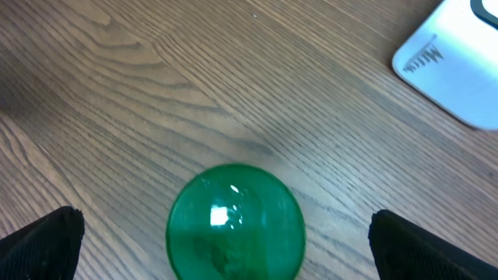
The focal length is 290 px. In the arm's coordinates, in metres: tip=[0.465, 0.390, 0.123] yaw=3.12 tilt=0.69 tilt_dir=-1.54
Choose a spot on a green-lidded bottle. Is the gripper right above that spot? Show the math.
Green-lidded bottle: at (235, 225)
Spot straight below the gripper: (235, 215)
Offset right in the picture ≈ 0.000 m
Offset up in the picture ≈ -0.004 m
Picture right, in the arm's axes = (cos(yaw), sin(yaw)) = (cos(3.12), sin(3.12)) = (-1.000, 0.022)
Picture up, in the arm's axes = (-sin(yaw), cos(yaw)) = (-0.022, -1.000)
Move = offset right × picture right + offset up × picture up = 0.000 × (-1.000, 0.022) + (-0.004) × (-0.022, -1.000) = (0.000, 0.004) m
Goal = tip + move = (0.465, 0.390) + (0.000, 0.004) = (0.465, 0.394) m
Distance to move = √(0.000² + 0.004²) = 0.004 m
Lined up (within 0.02 m)? 0.004 < 0.02, so yes
